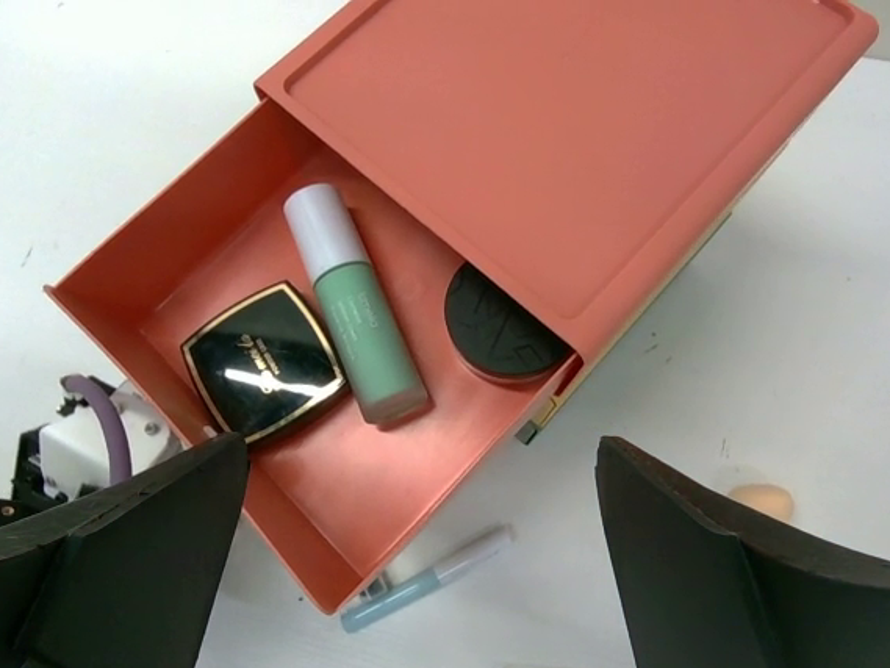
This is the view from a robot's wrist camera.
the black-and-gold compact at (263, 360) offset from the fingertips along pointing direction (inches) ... 4.2
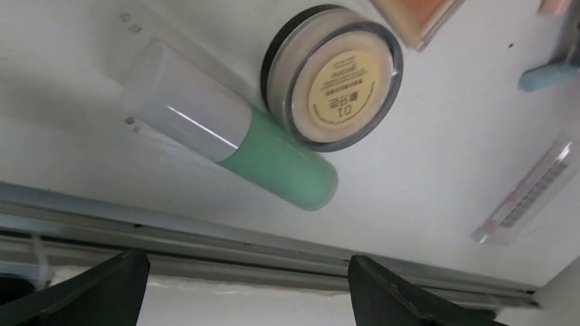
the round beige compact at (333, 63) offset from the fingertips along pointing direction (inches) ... 2.8
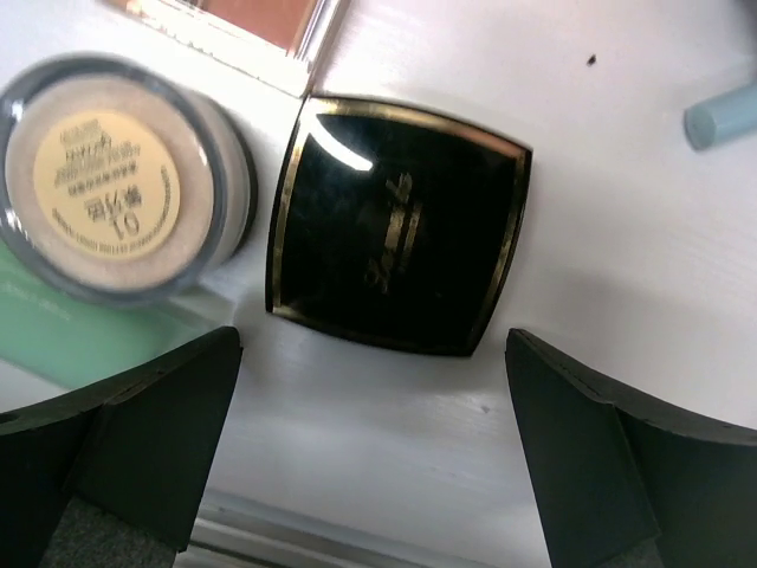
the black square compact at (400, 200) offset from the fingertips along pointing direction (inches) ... 0.5
